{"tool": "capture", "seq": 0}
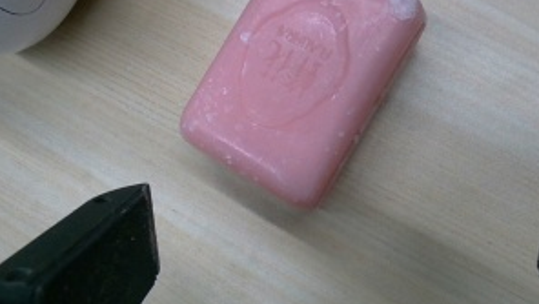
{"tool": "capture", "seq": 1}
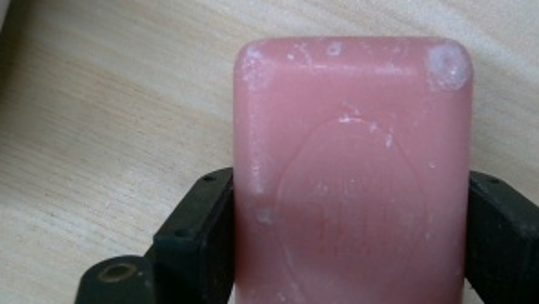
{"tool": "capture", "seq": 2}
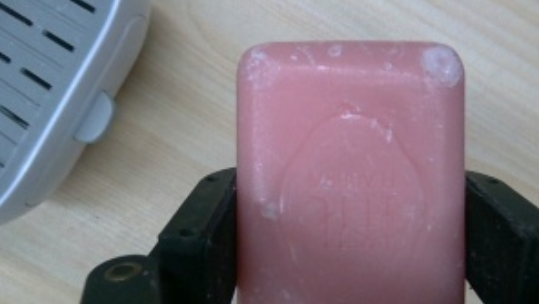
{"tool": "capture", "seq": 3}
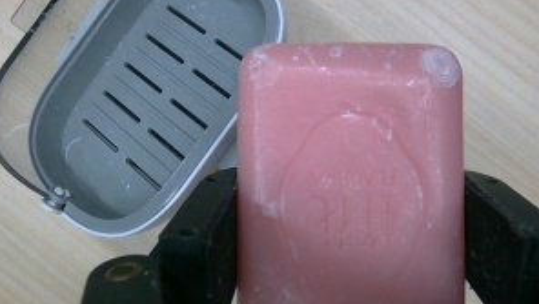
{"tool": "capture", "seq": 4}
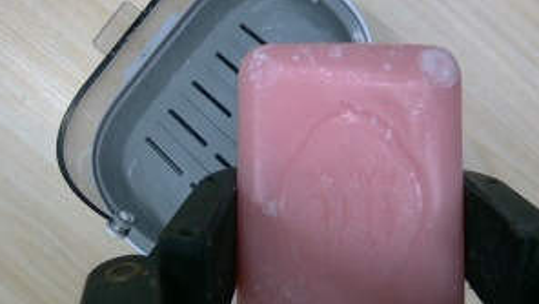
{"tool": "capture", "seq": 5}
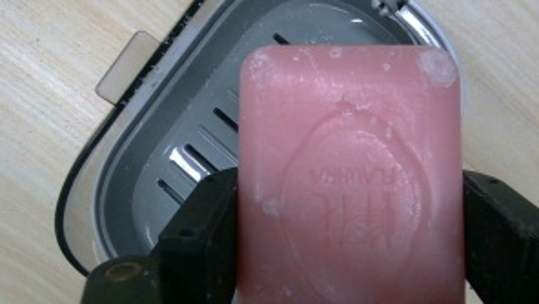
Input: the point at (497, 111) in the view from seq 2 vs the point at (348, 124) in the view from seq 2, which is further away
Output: Probably the point at (497, 111) in the view from seq 2.
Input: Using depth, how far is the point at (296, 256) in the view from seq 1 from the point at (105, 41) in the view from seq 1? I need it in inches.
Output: My estimate is 3.4 in.
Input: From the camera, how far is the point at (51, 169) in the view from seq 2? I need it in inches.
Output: That's 6.0 in.
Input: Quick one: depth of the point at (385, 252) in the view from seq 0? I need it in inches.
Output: Depth: 5.4 in.
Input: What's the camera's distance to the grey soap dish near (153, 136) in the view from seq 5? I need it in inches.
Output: Somewhere near 5.6 in.
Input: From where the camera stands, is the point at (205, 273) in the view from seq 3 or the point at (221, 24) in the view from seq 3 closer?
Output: The point at (205, 273) in the view from seq 3 is nearer.
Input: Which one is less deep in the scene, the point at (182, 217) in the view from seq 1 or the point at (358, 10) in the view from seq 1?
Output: Should be the point at (182, 217) in the view from seq 1.
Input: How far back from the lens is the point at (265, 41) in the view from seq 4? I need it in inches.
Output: About 6.9 in.
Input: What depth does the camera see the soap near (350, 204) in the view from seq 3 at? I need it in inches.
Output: 3.2 in, roughly.
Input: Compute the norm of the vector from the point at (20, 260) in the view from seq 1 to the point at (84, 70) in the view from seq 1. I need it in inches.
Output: Just about 2.5 in.
